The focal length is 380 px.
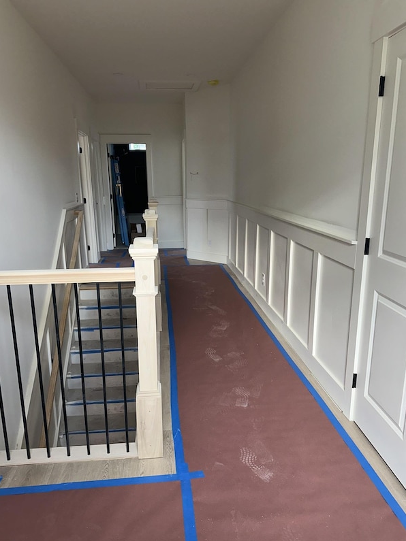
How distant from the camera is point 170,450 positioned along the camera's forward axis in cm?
201

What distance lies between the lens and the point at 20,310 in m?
2.99

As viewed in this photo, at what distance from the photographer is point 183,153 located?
712 cm

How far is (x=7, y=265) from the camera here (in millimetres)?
2734

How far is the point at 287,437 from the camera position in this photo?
2.14 metres

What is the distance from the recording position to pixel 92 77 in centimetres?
524

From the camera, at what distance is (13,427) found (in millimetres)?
2828

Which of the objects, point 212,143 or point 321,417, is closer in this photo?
point 321,417

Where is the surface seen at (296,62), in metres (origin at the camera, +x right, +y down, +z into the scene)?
(0.74, -1.66, 3.01)

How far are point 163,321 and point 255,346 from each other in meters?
1.04

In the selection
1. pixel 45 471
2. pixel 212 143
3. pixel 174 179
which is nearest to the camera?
pixel 45 471

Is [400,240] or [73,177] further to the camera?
[73,177]

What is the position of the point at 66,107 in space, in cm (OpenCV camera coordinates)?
(-170, -202, 468)

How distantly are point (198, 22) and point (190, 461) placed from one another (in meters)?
3.55

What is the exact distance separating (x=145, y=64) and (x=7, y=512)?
15.4 ft

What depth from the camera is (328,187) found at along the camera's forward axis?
8.22 ft

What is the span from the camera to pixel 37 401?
11.1ft

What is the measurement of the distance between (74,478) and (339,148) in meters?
2.34

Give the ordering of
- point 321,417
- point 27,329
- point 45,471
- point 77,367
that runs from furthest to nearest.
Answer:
point 77,367 → point 27,329 → point 321,417 → point 45,471

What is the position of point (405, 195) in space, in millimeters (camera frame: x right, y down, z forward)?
(920, -340, 1721)

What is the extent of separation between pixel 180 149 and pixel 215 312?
4443 millimetres

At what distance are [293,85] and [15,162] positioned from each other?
231cm

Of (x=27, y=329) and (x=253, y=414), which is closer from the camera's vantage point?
(x=253, y=414)
